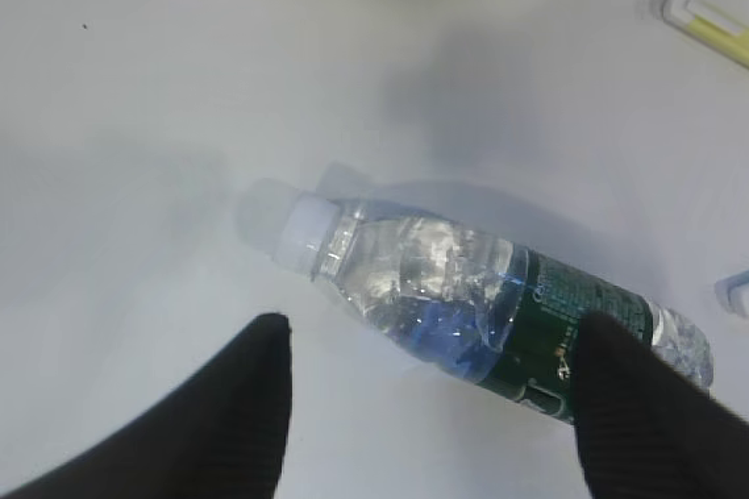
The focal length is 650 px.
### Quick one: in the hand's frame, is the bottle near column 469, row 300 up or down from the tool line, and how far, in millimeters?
down: 57 mm

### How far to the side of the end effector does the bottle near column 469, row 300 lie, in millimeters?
right: 15 mm

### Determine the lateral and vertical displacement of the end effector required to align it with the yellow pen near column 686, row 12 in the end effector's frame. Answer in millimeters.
right: 125 mm / up: 38 mm

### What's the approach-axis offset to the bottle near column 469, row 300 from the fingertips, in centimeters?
11.6 cm

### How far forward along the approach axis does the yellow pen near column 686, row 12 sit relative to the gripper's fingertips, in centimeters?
22.8 cm

